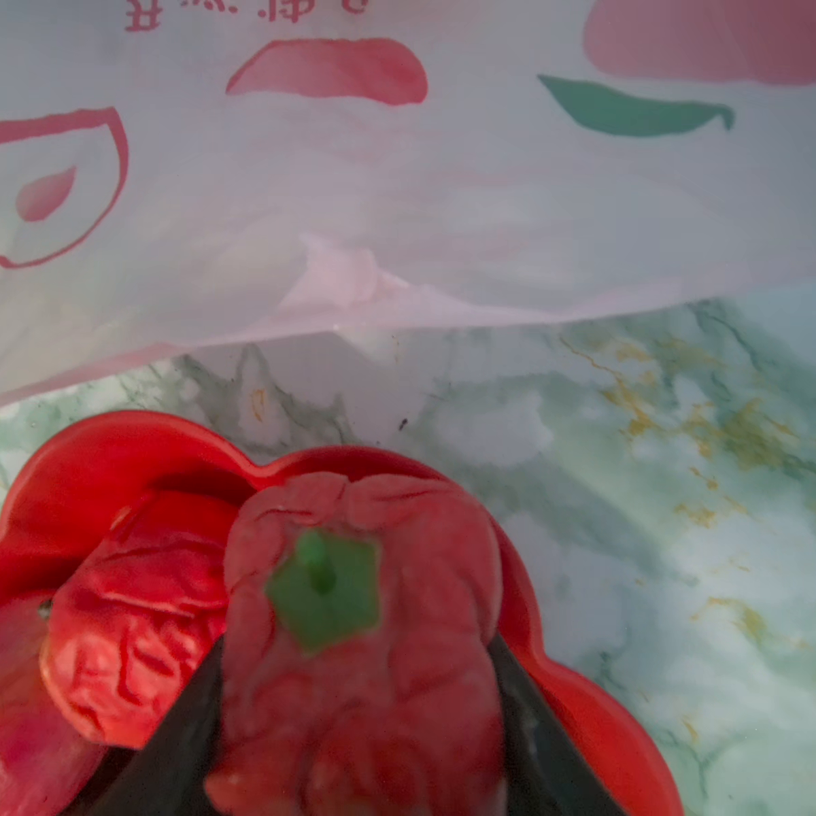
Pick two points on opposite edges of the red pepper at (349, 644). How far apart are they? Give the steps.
Real size ≈ 4.3 cm
Edge pixels: (226, 644), (486, 644)
Size in the image = 486 − 226 = 260 px
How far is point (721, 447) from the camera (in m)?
0.152
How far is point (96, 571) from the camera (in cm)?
11.8
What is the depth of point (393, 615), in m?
0.076
